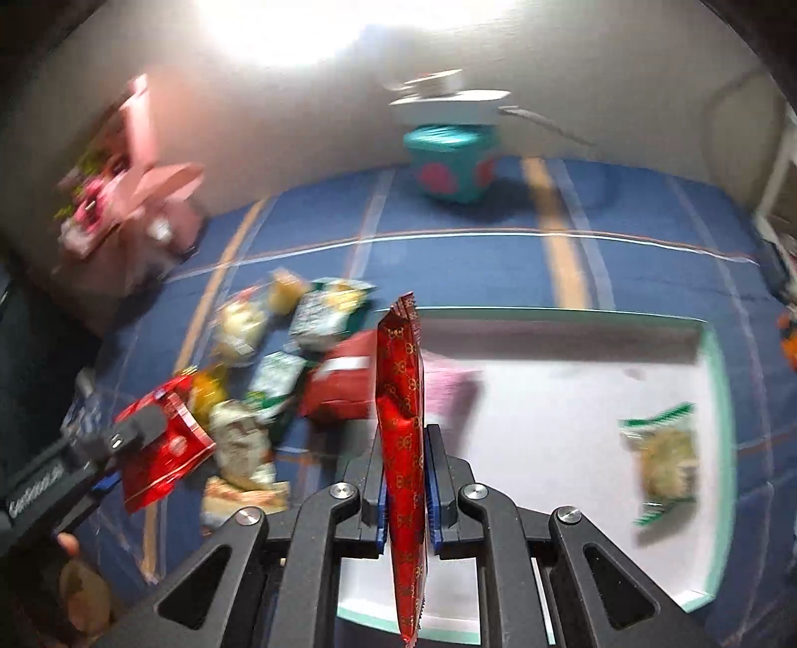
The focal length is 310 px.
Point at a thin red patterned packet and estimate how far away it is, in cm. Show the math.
Pixel: (402, 449)
Opposite edges: (383, 470), (424, 469)
Apparent span = √((424 − 383)² + (470 − 469)²) = 41 px
Actual span ≈ 1.2 cm
Distance = focal length × actual span / apparent span = 310 × 1.2 / 41 = 9.1 cm
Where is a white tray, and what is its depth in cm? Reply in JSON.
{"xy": [548, 424], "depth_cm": 19.9}
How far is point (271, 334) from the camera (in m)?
0.299
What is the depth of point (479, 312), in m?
0.224
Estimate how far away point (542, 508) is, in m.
0.174
